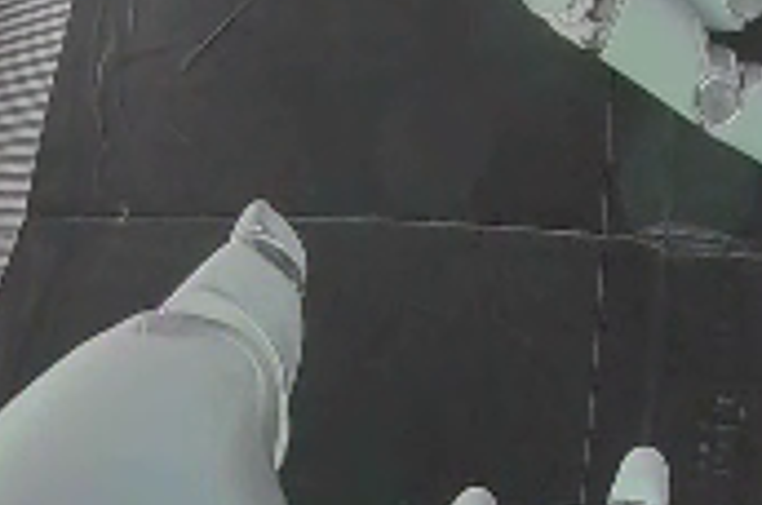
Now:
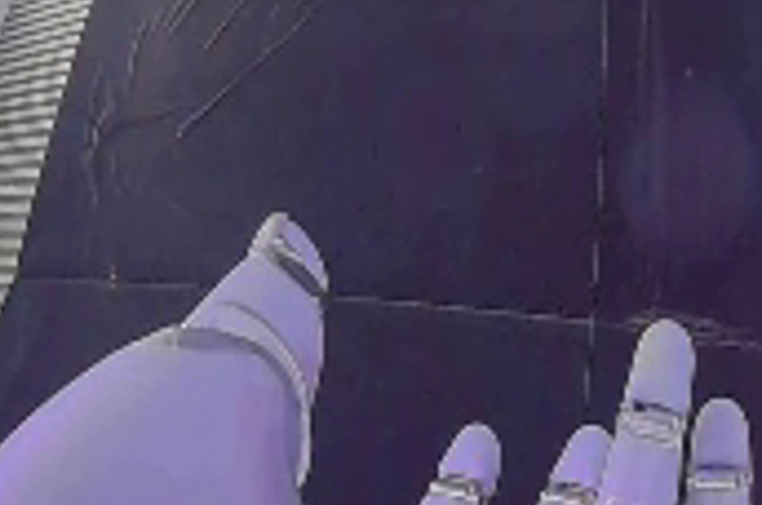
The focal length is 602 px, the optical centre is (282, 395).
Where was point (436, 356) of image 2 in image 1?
[447, 272]
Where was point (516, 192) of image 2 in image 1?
[523, 107]
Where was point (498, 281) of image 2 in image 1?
[507, 196]
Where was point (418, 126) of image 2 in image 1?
[424, 44]
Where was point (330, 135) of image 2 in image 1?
[335, 57]
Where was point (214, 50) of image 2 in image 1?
out of view
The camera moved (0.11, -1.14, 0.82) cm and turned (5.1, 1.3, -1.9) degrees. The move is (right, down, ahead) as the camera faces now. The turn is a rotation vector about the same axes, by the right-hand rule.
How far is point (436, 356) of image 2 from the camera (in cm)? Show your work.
Same point in image 1: (447, 272)
Lens distortion: too large to triangulate
Depth by eye ≈ 70.2 cm
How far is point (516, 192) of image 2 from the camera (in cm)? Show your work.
Same point in image 1: (523, 107)
Lens distortion: too large to triangulate
Depth by eye ≈ 71.5 cm
